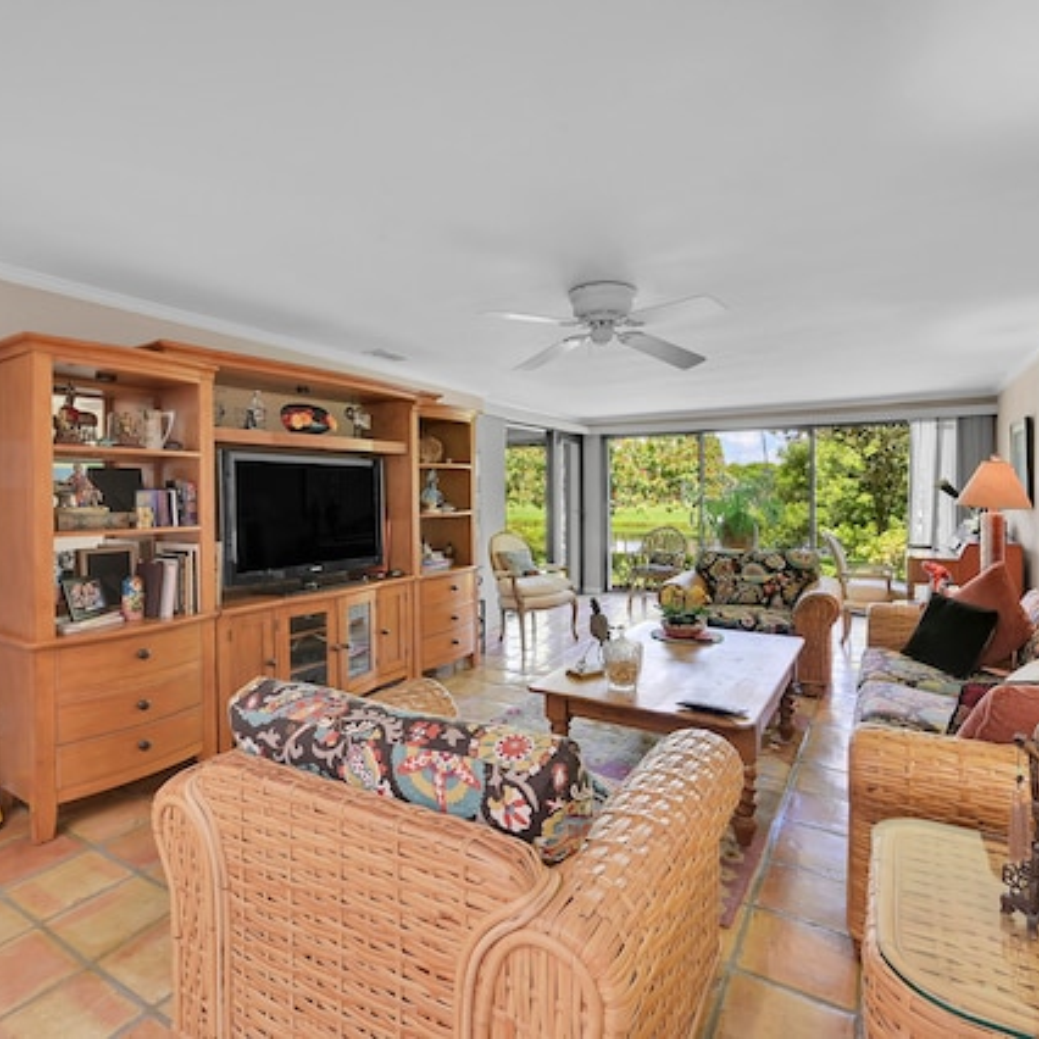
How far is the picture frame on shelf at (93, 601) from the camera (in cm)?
275.4
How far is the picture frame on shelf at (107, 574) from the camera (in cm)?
297.7
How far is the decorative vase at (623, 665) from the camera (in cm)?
290.4
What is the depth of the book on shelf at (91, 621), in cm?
270.1
